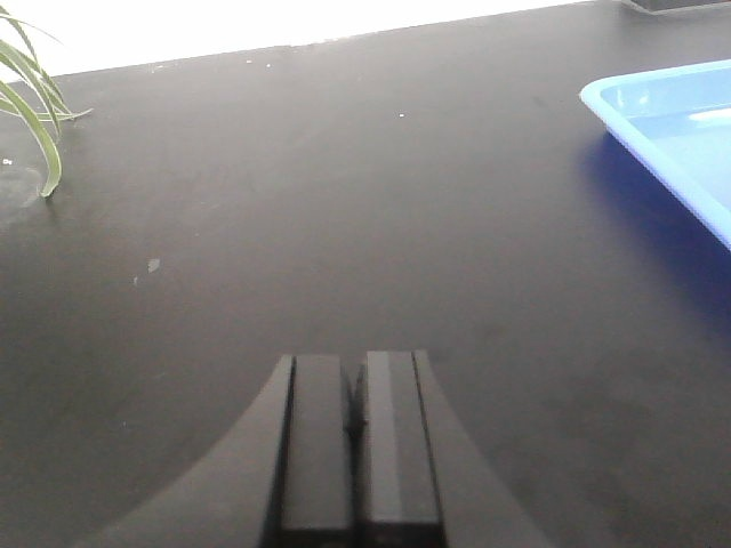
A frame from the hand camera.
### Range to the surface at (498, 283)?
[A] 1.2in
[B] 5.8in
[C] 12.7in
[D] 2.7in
C

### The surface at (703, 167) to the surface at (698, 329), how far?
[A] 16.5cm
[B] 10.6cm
A

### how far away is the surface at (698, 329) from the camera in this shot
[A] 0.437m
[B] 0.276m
B

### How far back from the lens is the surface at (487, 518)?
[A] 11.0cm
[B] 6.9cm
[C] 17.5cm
B

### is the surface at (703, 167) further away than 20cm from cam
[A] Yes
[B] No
A

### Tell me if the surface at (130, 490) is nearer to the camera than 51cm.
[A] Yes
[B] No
A

